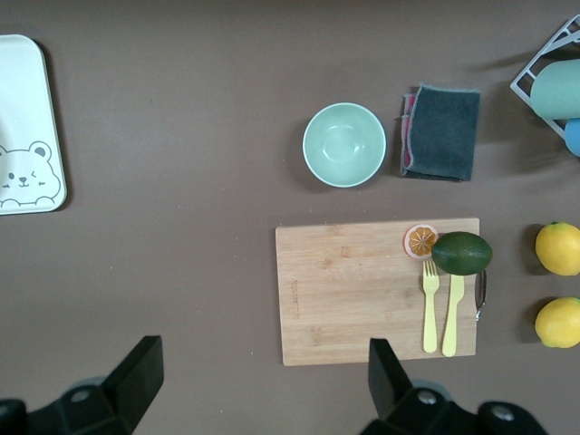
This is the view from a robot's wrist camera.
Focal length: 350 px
> I need to line up with the cutting board at x=362, y=290. How far sideways?
From here, 13.1 cm to the right.
> Going 20 cm along the direction the fingers point: short of the cutting board at x=362, y=290 still?
Yes.
